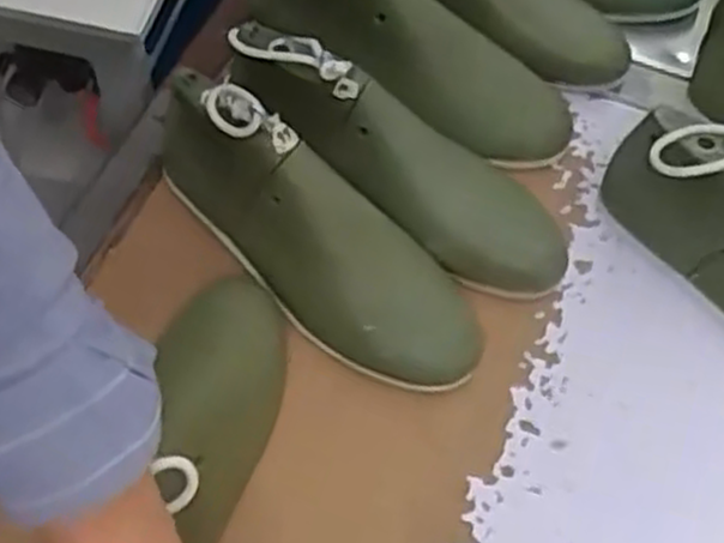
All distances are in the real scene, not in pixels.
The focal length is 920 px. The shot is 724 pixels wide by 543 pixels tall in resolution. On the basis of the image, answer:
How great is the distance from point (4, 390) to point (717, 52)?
1.778ft

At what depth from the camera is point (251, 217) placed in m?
0.59

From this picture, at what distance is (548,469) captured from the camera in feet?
1.87

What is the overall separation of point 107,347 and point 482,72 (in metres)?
0.41

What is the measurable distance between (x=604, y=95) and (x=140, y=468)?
1.598 ft

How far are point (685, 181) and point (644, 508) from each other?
0.656 ft

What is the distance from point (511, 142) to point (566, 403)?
199mm

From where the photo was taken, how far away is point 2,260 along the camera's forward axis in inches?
13.10

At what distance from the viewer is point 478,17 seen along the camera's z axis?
700 millimetres

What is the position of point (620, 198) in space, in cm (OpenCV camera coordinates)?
(17.5, -5.0, 63.5)

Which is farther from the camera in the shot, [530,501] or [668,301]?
[668,301]

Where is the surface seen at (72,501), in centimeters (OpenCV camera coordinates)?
(-11.7, 9.3, 37.1)

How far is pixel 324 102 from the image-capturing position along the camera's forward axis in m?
0.62

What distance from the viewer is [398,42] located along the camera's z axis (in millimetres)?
673

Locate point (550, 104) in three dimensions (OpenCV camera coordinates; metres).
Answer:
(0.141, -0.125, 0.694)

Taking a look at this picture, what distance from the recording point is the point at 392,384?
1.929ft

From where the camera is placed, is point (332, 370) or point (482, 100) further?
point (482, 100)

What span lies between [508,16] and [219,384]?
353 mm

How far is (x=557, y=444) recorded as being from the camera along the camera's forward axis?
0.58 m

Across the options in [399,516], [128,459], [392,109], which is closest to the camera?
[128,459]

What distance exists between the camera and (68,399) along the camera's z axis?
357 mm

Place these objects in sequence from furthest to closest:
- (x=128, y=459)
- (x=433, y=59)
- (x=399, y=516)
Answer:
1. (x=433, y=59)
2. (x=399, y=516)
3. (x=128, y=459)

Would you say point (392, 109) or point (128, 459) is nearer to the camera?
point (128, 459)
